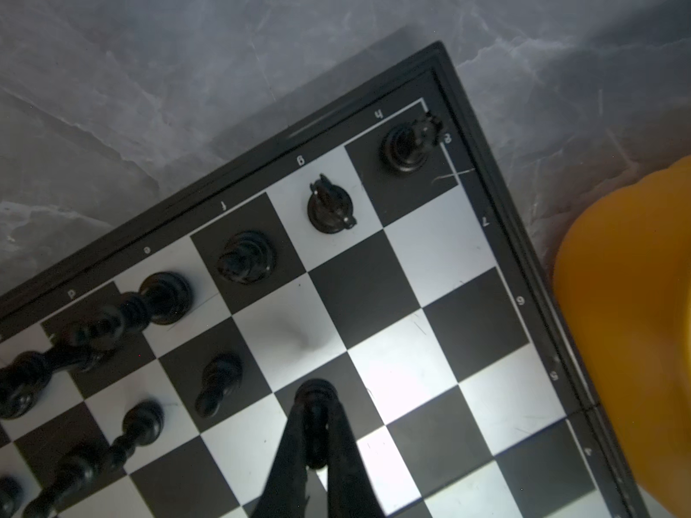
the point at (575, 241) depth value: 138 millimeters.
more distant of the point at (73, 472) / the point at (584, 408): The point at (584, 408).
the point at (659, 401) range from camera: 108 millimeters.
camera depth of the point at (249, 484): 124 millimeters.
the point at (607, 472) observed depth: 144 millimeters.
